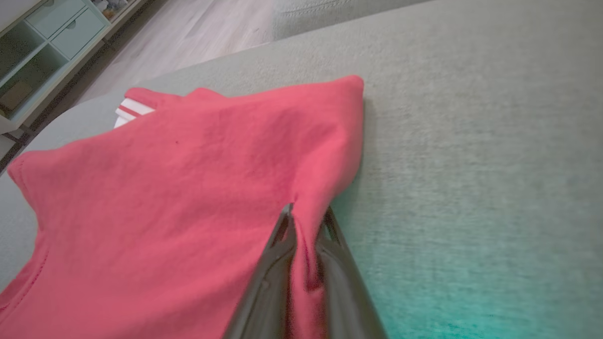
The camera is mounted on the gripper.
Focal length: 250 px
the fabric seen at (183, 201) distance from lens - 10 cm
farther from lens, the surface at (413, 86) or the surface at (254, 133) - the surface at (413, 86)
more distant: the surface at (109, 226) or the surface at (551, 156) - the surface at (109, 226)
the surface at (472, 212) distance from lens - 9 cm
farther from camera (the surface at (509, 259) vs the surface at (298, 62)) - the surface at (298, 62)
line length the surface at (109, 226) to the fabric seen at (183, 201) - 4 cm
